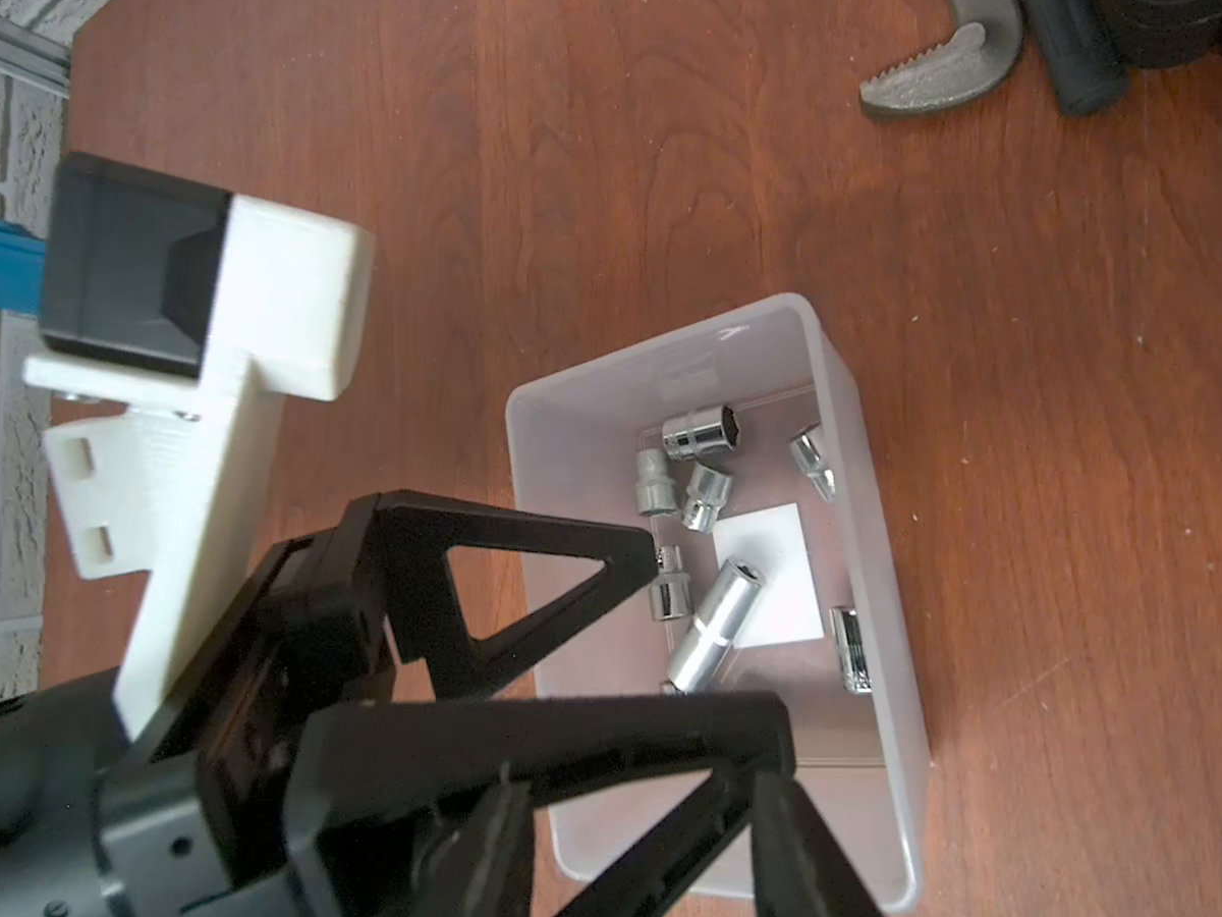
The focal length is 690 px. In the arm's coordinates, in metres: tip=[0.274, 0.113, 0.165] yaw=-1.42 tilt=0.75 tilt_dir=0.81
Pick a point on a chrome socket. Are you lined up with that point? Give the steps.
Chrome socket: pixel (697, 434)
Where the gripper would land if lowered vertically: (885, 641)
Error right in the picture ≈ -0.062 m
Error up in the picture ≈ 0.068 m
Picture right, in the arm's axes = (cos(yaw), sin(yaw)) = (cos(-1.42), sin(-1.42)) = (0.150, -0.989)
Picture up, in the arm's axes = (-sin(yaw), cos(yaw)) = (0.989, 0.150)
Move = error right * picture right + error up * picture up = -0.062 * (0.150, -0.989) + 0.068 * (0.989, 0.150) = (0.058, 0.072) m
Goal = tip + move = (0.274, 0.113) + (0.058, 0.072) = (0.332, 0.185) m
Distance to move = sqrt(0.058^2 + 0.072^2) = 0.092 m
Lined up (within 0.02 m)? 0.092 >= 0.02, so no
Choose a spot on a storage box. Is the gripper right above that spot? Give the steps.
Storage box: pixel (581, 460)
Where the gripper would land if lowered vertically: (885, 641)
Error right in the picture ≈ -0.100 m
Error up in the picture ≈ 0.059 m
Picture right, in the arm's axes = (cos(yaw), sin(yaw)) = (cos(-1.42), sin(-1.42)) = (0.150, -0.989)
Picture up, in the arm's axes = (-sin(yaw), cos(yaw)) = (0.989, 0.150)
Move = error right * picture right + error up * picture up = -0.100 * (0.150, -0.989) + 0.059 * (0.989, 0.150) = (0.043, 0.108) m
Goal = tip + move = (0.274, 0.113) + (0.043, 0.108) = (0.317, 0.221) m
Distance to move = sqrt(0.043^2 + 0.108^2) = 0.116 m
Lined up (within 0.02 m)? 0.116 >= 0.02, so no
